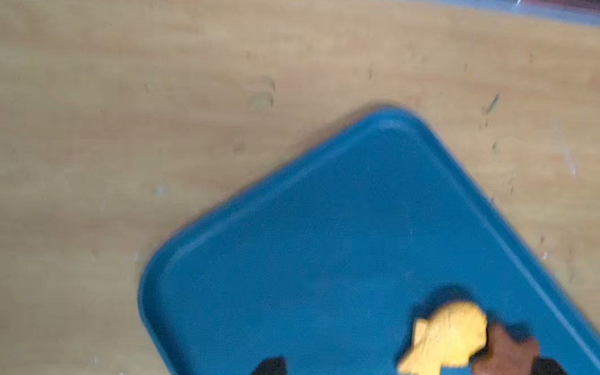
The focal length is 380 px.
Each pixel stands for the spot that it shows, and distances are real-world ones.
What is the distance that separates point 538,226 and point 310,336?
0.186 meters

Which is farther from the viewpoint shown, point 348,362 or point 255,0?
point 255,0

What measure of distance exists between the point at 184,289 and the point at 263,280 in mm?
46

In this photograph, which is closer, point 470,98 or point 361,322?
point 361,322

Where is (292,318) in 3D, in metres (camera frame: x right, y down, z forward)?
(-0.002, 0.077, 0.255)

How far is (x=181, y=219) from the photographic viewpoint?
283mm

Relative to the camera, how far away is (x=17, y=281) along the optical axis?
0.277 metres

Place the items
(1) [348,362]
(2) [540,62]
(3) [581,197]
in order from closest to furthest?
(1) [348,362] → (3) [581,197] → (2) [540,62]

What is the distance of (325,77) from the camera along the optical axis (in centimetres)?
32.1

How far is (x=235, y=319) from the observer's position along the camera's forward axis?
25.7cm

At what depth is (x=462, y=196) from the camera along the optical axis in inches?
10.78

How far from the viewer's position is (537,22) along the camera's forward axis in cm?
33.7

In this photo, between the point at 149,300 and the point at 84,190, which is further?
the point at 84,190

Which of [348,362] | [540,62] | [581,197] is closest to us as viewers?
[348,362]

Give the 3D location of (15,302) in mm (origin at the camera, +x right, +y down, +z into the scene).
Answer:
(-155, 60, 272)

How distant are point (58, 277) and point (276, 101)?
17.1 cm

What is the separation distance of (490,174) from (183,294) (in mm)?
232

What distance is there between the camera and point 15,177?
301 millimetres

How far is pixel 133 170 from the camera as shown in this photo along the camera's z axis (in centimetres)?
29.8

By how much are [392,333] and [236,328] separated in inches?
3.83

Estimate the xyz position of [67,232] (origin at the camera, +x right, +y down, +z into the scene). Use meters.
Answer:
(-0.138, 0.025, 0.285)

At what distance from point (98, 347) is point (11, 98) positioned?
0.178 m

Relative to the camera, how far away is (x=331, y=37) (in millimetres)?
336
